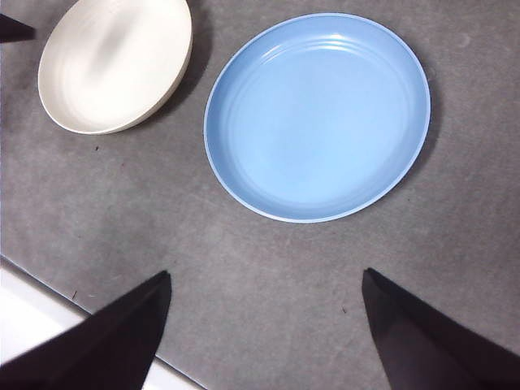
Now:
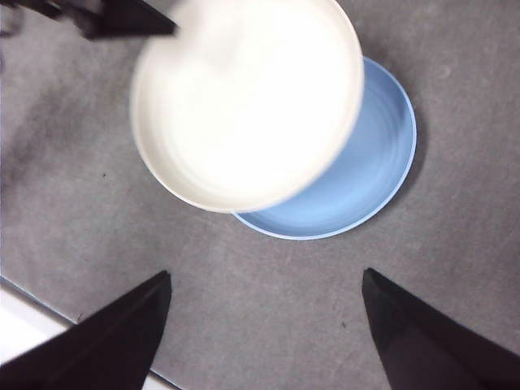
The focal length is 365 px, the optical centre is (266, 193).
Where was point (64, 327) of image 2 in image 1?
[59, 305]
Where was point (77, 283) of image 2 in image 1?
[71, 261]
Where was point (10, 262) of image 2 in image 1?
[4, 237]
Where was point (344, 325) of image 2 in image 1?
[344, 311]
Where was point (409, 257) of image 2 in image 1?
[416, 242]
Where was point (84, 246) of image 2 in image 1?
[77, 222]
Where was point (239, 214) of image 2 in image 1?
[237, 194]
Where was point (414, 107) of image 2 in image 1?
[429, 79]
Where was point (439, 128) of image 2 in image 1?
[455, 103]
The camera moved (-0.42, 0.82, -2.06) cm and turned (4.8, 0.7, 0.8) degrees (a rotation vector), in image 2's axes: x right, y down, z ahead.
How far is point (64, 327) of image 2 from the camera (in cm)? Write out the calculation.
Same point in image 1: (59, 305)
Lens distortion: small
Corrected for the turn = (59, 305) rotated by (-4.8, -0.7, -0.8) degrees = (48, 343)
Parallax in x = 48 - 64 = -16 px
Pixels from centre = 48 - 266 = -218 px
Depth = (focal length * move right - pixels from centre * move ahead) / parallax = (365 * (-0.42) - (-218) * (-2.06)) / (-16) = (-153.3 - 449.08) / (-16) = -602.38 / (-16) = 37.6 cm
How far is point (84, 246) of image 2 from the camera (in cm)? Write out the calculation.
Same point in image 1: (77, 222)
Lens distortion: small
Corrected for the turn = (77, 222) rotated by (-4.8, -0.7, -0.8) degrees = (70, 256)
Parallax in x = 70 - 84 = -14 px
Pixels from centre = 70 - 266 = -196 px
Depth = (focal length * move right - pixels from centre * move ahead) / parallax = (365 * (-0.42) - (-196) * (-2.06)) / (-14) = (-153.3 - 403.76) / (-14) = -557.06 / (-14) = 39.8 cm
